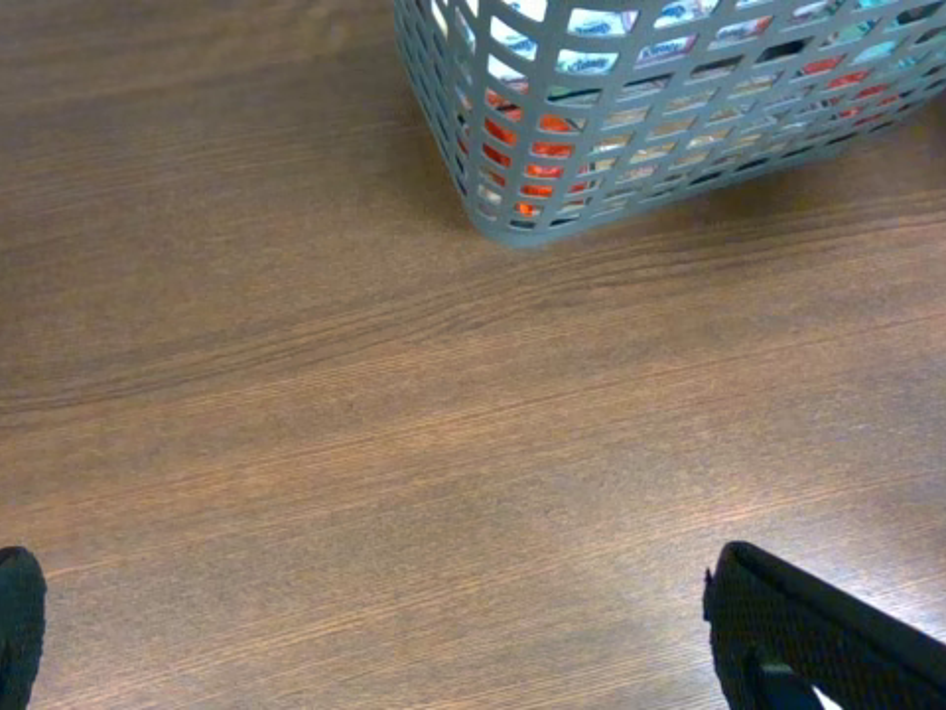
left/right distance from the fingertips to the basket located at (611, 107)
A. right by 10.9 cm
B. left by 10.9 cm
A
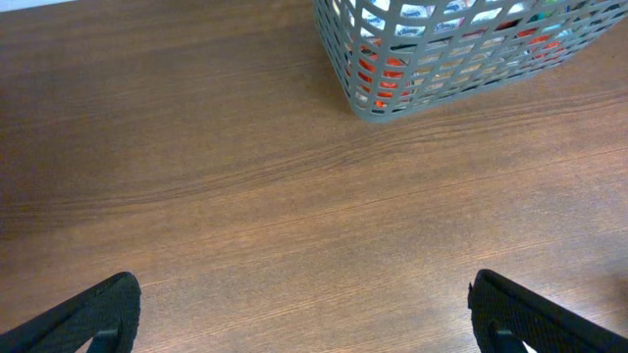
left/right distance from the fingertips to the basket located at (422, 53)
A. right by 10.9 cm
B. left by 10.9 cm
A
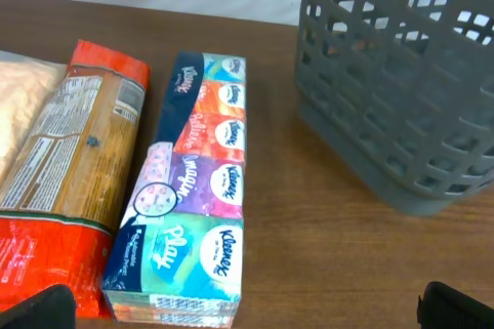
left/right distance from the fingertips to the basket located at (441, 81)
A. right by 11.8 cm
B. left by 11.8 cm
A
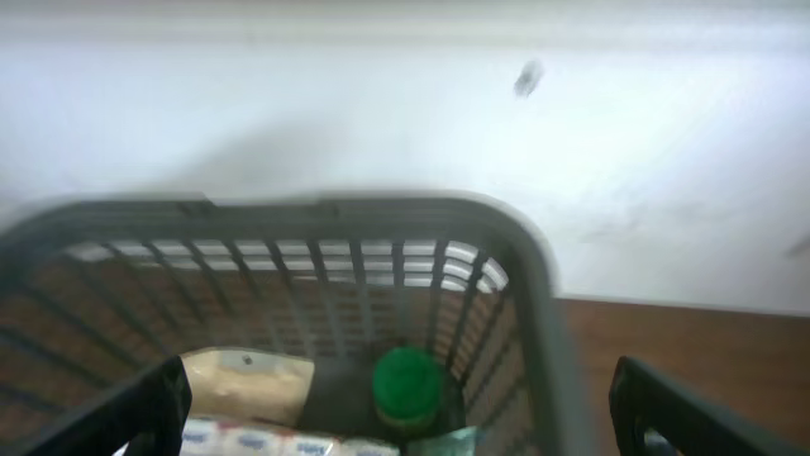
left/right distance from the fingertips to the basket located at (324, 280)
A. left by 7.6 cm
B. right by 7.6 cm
A
